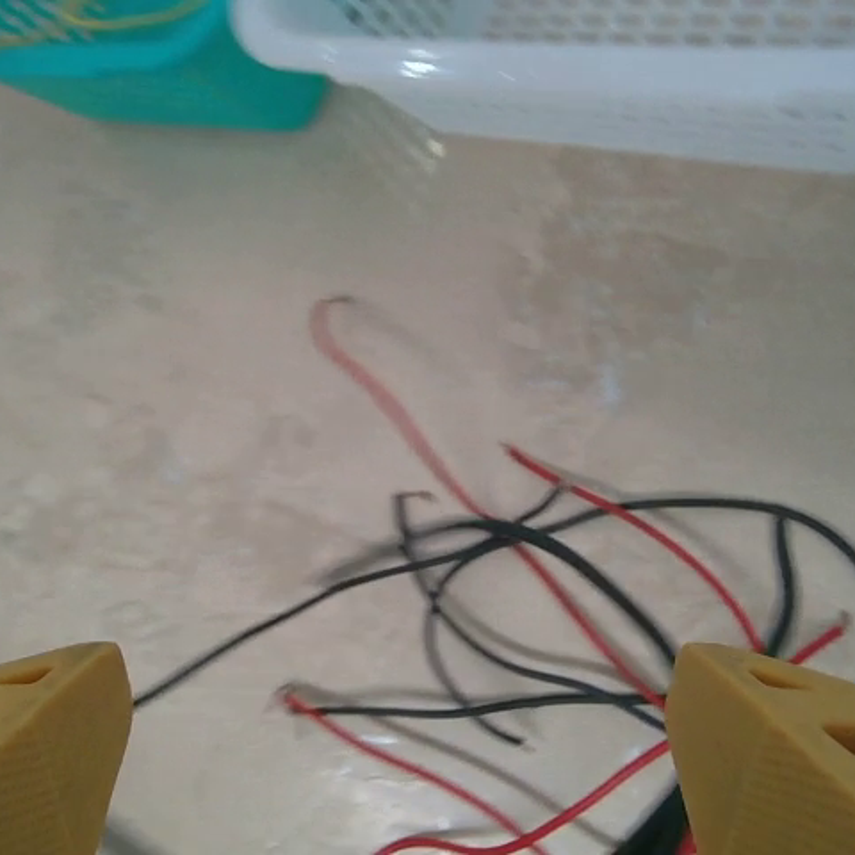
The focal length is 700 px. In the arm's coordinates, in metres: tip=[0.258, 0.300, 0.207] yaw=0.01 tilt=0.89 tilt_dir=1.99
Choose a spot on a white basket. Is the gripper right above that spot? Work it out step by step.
White basket: pixel (795, 84)
Spot straight below the gripper: (628, 665)
Error right in the image ≈ 0.071 m
Error up in the image ≈ 0.132 m
Image right, in the arm's axes = (cos(yaw), sin(yaw)) = (cos(0.01), sin(0.01)) = (1.000, 0.010)
Image up, in the arm's axes = (-sin(yaw), cos(yaw)) = (-0.010, 1.000)
Move = error right × image right + error up × image up = 0.071 × (1.000, 0.010) + 0.132 × (-0.010, 1.000) = (0.070, 0.133) m
New position = tip + move = (0.258, 0.300) + (0.070, 0.133) = (0.328, 0.433) m
Distance to move = √(0.070² + 0.133²) = 0.150 m
Lined up (within 0.02 m)? 0.150 ≥ 0.02, so no
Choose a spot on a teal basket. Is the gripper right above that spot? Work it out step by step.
Teal basket: pixel (180, 70)
Spot straight below the gripper: (628, 665)
Error right in the image ≈ -0.137 m
Error up in the image ≈ 0.233 m
Image right, in the arm's axes = (cos(yaw), sin(yaw)) = (cos(0.01), sin(0.01)) = (1.000, 0.010)
Image up, in the arm's axes = (-sin(yaw), cos(yaw)) = (-0.010, 1.000)
Move = error right × image right + error up × image up = -0.137 × (1.000, 0.010) + 0.233 × (-0.010, 1.000) = (-0.139, 0.232) m
New position = tip + move = (0.258, 0.300) + (-0.139, 0.232) = (0.119, 0.532) m
Distance to move = √((-0.139)² + 0.232²) = 0.270 m
Lined up (within 0.02 m)? 0.270 ≥ 0.02, so no
